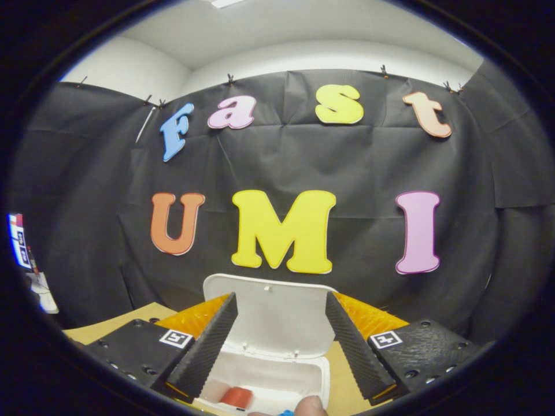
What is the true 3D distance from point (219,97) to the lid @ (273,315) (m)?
They're about 1.03 m apart.

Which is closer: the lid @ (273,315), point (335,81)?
The lid @ (273,315) is nearer the lens.

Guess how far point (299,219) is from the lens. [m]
0.57 m from the camera.

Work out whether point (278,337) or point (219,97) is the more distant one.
It would be point (219,97).

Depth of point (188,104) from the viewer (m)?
It's 0.79 m away.

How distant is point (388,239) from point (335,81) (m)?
Around 0.77 m.

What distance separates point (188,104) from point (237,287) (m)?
approx 1.06 m

